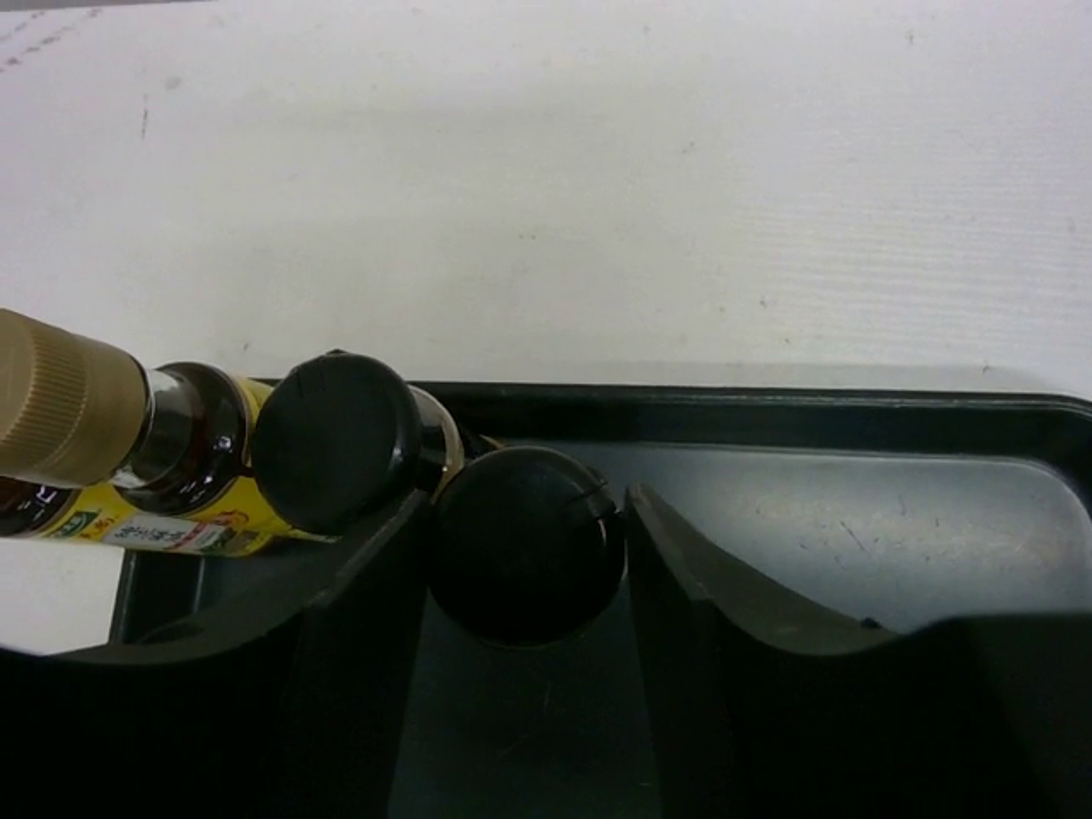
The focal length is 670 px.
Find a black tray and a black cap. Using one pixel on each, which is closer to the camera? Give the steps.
Black tray: at (905, 511), depth ≈ 21.8 cm
Black cap: at (529, 550), depth ≈ 13.2 cm
Compare the depths: 13.2 < 21.8
Closer: black cap
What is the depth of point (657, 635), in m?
0.102
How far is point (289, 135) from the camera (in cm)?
29.9
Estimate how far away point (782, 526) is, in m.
0.225
